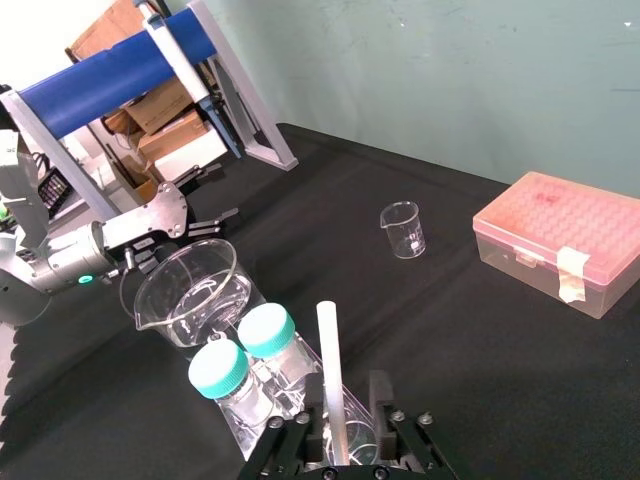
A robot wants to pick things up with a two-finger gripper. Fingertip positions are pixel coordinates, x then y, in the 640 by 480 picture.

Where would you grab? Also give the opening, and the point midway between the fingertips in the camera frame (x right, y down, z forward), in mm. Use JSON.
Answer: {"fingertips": [[377, 242], [433, 226]], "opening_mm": 61, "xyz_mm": [86, -12, 419]}

